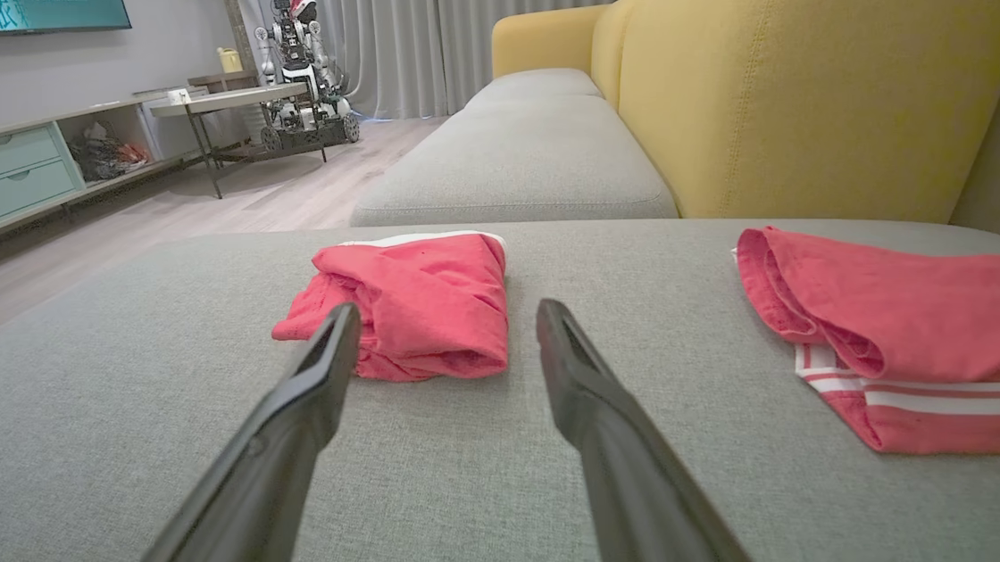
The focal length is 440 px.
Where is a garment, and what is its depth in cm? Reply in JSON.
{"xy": [412, 302], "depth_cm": 27.7}
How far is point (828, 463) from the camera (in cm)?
21.3
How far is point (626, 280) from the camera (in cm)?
36.6
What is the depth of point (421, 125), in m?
3.62
